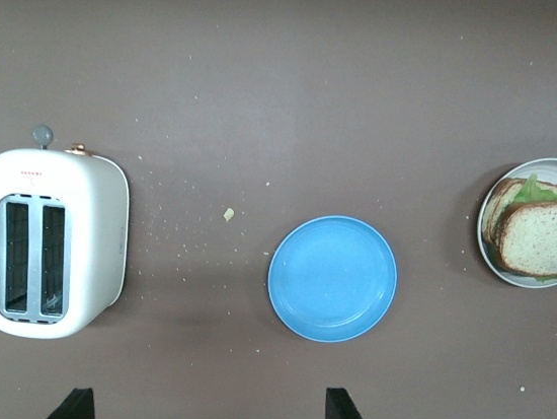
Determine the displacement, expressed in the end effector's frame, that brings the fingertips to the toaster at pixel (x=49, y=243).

left 21.2 centimeters, up 4.0 centimeters, forward 30.4 centimeters

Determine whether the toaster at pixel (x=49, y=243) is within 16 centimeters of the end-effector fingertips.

no

